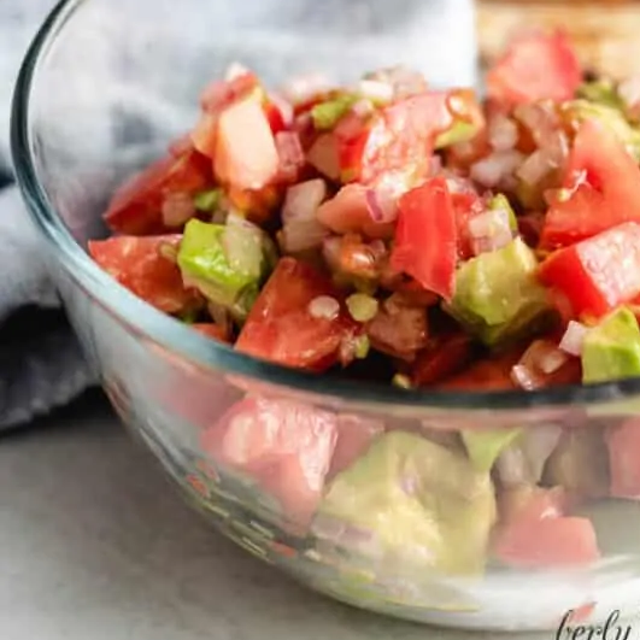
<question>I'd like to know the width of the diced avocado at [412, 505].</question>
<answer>0.9 in</answer>
